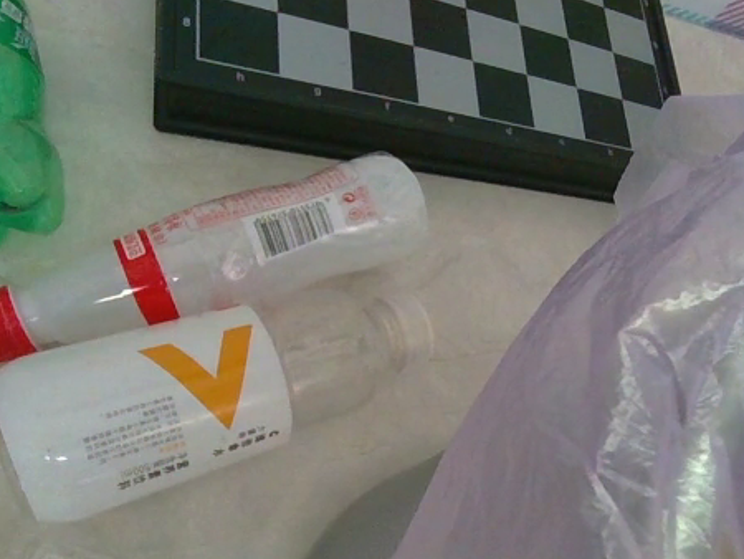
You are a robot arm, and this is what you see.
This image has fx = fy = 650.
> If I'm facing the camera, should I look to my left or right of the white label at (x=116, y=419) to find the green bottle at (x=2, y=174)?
right
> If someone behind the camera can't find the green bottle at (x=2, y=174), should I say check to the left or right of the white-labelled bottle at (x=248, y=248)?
left
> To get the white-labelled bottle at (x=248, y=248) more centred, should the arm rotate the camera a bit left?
yes
